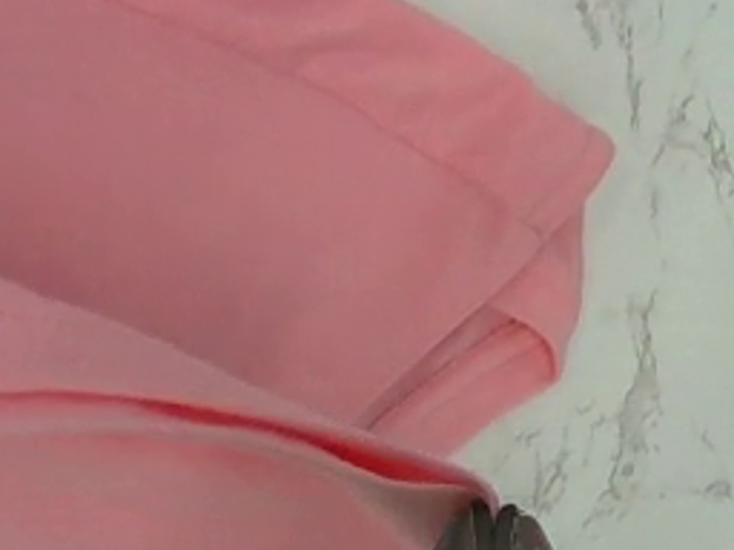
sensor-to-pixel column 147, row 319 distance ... 28.3 centimeters
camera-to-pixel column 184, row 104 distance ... 28.7 centimeters
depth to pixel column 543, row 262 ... 31.5 centimeters
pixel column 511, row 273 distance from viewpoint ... 31.0 centimeters
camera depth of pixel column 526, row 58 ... 33.4 centimeters
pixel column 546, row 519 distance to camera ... 33.8 centimeters
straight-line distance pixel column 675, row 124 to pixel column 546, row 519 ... 13.4 centimeters
